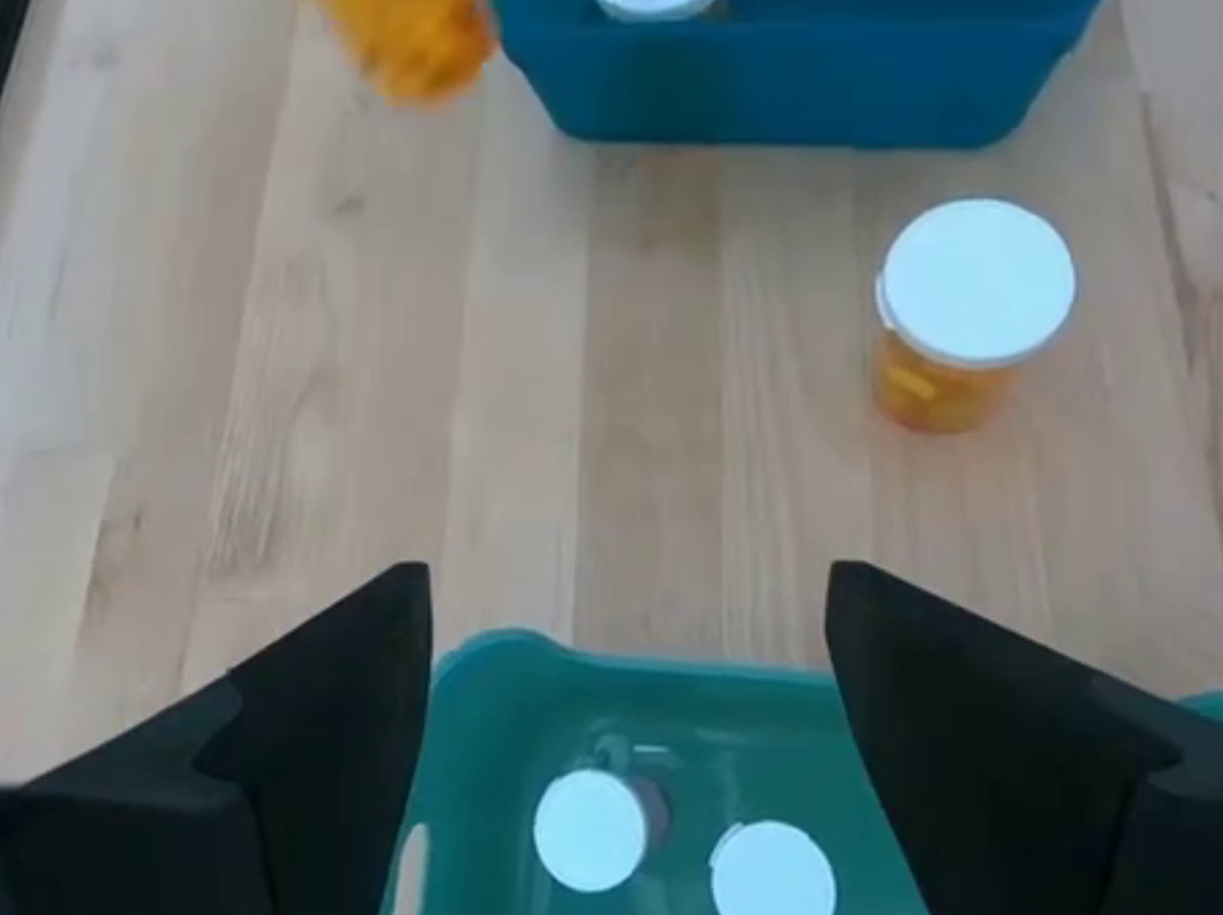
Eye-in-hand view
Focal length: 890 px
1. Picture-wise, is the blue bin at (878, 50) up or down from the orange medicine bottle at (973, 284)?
Up
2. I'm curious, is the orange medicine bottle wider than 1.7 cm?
Yep
